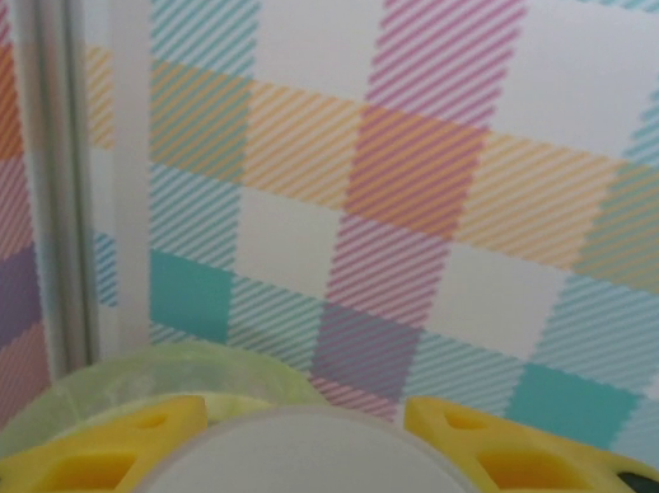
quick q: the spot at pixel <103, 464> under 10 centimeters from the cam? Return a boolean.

true

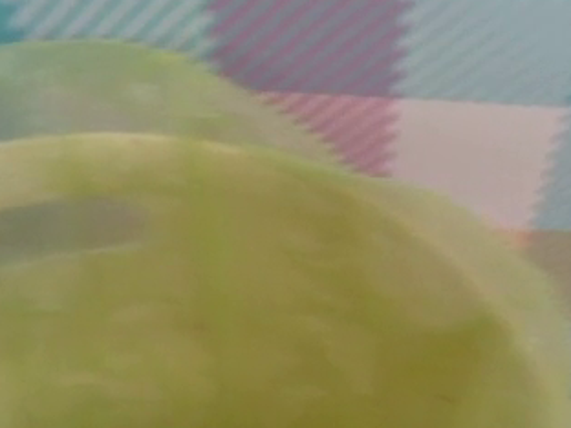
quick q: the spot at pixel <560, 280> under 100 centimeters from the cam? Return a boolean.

true

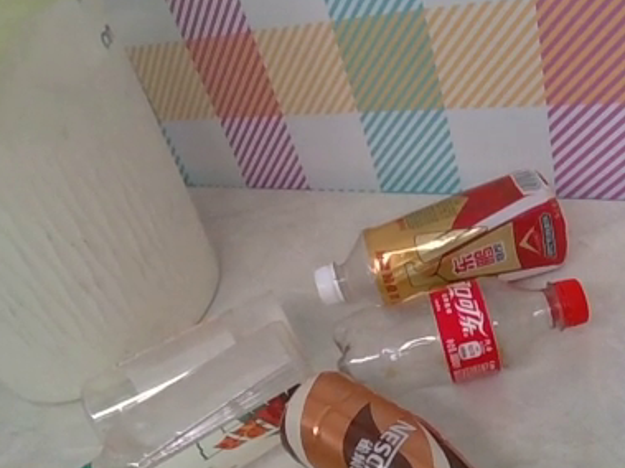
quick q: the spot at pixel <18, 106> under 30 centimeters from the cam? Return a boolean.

false

